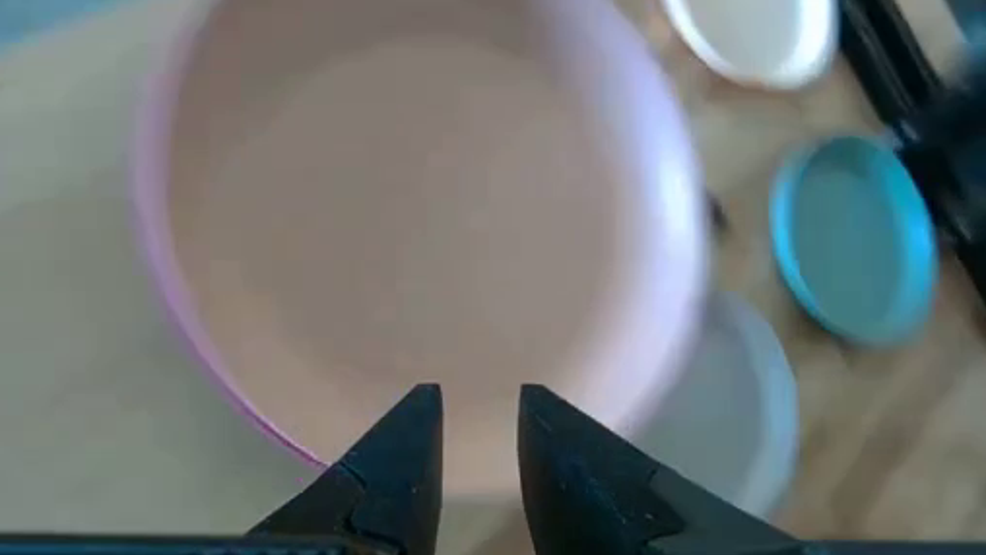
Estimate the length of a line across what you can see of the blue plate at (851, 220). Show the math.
True size ≈ 18.8 cm
Opposite edges: (808, 148), (903, 339)
Size in the image = √((903 - 808)² + (339 - 148)²) = 213 px
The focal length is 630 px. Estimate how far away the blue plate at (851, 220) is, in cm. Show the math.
Depth = focal length × true size / size in the image = 630 × 18.8 / 213 = 55.6 cm
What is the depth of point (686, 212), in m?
0.25
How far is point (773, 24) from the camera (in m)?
0.56
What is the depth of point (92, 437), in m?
0.29
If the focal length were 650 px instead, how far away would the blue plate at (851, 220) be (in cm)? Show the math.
Depth = focal length × true size / size in the image = 650 × 18.8 / 213 = 57.4 cm
